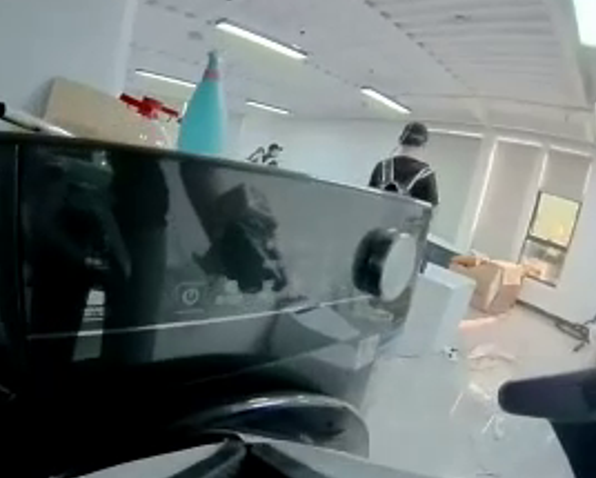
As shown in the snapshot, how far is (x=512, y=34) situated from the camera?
278.3 cm

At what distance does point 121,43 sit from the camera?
135.3 centimetres

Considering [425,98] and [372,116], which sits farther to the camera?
[372,116]

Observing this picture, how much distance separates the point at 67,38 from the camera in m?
1.135

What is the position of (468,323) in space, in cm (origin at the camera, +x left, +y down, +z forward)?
(-188.4, 88.4, 350.2)

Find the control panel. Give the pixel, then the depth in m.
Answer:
(45, 254), 0.122 m

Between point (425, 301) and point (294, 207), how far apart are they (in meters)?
2.740

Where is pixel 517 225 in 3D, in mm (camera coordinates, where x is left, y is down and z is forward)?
(-3401, -264, 4925)

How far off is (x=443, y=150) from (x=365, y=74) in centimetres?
196.2

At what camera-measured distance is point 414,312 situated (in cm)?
271.5

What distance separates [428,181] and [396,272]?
210.7 centimetres

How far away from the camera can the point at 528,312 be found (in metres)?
4.499

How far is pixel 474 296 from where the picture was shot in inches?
159.60

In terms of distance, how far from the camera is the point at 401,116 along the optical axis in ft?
19.855

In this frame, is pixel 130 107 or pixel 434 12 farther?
pixel 434 12

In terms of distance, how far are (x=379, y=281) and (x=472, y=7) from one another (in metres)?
3.436

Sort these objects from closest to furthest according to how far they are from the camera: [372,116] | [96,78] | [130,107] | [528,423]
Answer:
[130,107] → [96,78] → [528,423] → [372,116]

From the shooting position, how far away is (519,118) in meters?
4.855
